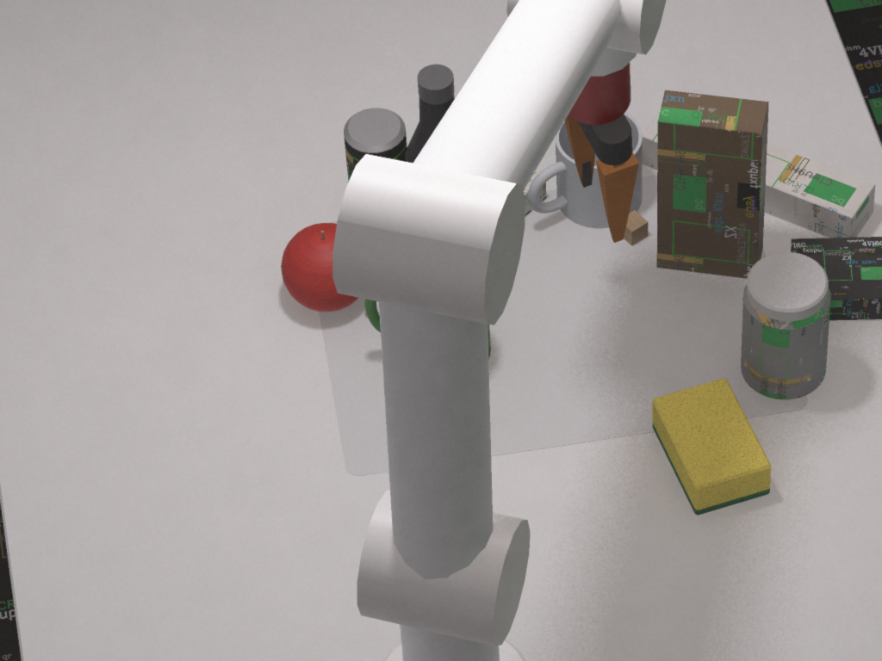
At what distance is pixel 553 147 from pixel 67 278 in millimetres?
452

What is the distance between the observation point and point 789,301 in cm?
272.3

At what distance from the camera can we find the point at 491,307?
220.4 cm

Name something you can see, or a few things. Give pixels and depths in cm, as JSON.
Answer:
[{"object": "jar", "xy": [785, 326], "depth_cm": 273.0}, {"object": "sponge", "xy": [711, 446], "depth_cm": 273.0}]

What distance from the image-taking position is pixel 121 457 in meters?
2.800

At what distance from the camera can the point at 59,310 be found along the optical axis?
290.9 centimetres

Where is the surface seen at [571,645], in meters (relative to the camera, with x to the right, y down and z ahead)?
(0.104, 0.251, 2.654)

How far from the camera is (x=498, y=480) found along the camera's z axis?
9.073 feet

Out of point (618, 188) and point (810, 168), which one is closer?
point (618, 188)

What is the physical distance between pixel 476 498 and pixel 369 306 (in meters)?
0.462

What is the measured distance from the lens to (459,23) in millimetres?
3118

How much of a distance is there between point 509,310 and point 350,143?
0.201 meters

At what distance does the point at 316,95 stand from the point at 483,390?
812mm

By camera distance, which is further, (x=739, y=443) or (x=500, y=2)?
(x=500, y=2)

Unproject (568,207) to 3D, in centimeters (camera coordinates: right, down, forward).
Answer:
(11.2, -10.8, 294.1)

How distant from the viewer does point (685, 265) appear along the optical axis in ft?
9.510

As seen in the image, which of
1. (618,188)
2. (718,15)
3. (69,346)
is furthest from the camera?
(718,15)

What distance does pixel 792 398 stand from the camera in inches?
110.16
